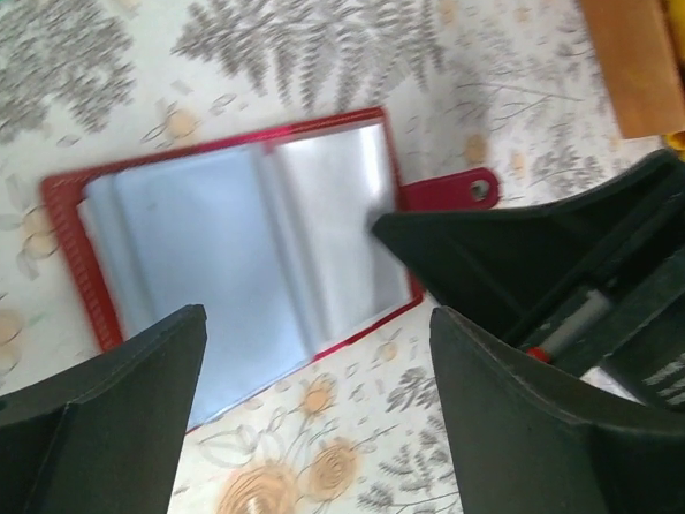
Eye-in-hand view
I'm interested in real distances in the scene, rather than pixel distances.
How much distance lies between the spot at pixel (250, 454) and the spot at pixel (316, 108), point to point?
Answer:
approximately 15.6 centimetres
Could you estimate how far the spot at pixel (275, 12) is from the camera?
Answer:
approximately 21.3 centimetres
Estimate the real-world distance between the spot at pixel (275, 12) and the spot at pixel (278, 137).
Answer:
approximately 5.5 centimetres
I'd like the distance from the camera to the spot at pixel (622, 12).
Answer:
approximately 36.2 centimetres
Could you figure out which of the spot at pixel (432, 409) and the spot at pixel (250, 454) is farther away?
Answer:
the spot at pixel (432, 409)
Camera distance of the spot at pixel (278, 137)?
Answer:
approximately 21.1 centimetres
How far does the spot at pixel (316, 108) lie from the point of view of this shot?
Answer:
approximately 22.7 centimetres
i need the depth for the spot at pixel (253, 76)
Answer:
approximately 20.7 centimetres
